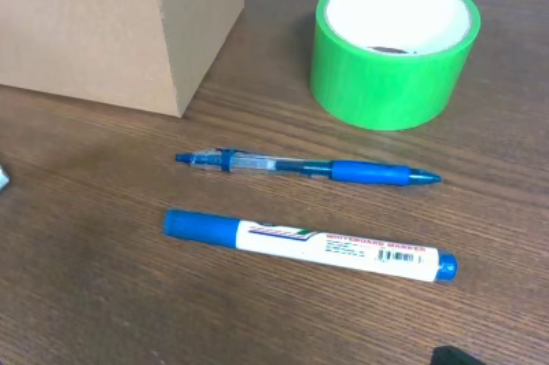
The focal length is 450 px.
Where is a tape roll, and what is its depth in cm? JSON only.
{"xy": [398, 19], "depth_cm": 29.2}
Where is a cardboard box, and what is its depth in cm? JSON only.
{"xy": [99, 29], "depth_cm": 24.6}
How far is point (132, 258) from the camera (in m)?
0.232
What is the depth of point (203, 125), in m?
0.283
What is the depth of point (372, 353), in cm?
19.3
